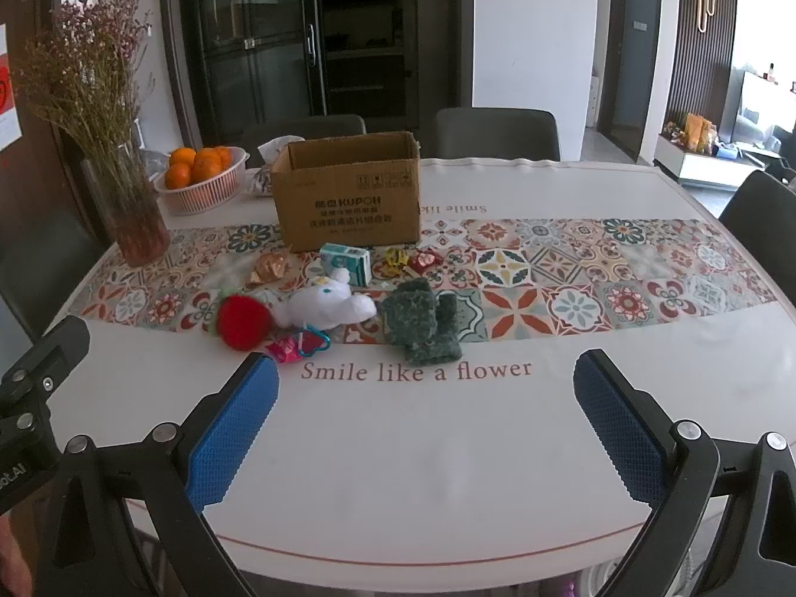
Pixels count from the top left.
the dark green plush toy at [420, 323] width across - 8.9 centimetres
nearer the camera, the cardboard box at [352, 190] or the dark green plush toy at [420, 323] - the dark green plush toy
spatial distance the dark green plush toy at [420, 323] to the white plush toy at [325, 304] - 11.6 centimetres
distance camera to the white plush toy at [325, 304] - 41.1 centimetres
